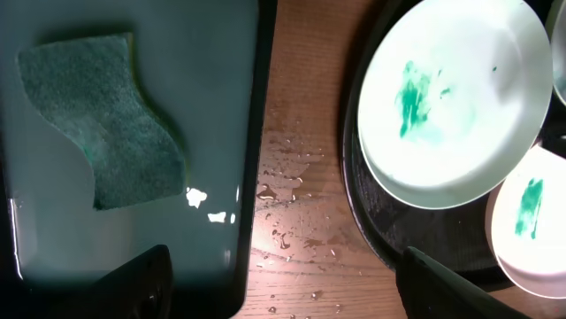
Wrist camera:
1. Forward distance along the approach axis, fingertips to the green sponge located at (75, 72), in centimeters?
11.2 centimeters
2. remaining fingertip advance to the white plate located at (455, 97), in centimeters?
18.5 centimeters
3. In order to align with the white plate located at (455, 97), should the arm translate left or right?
Right
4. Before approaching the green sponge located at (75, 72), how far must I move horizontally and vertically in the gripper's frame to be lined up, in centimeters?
Left 13.0 centimeters, up 4.3 centimeters
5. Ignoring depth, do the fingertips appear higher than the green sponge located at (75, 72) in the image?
No
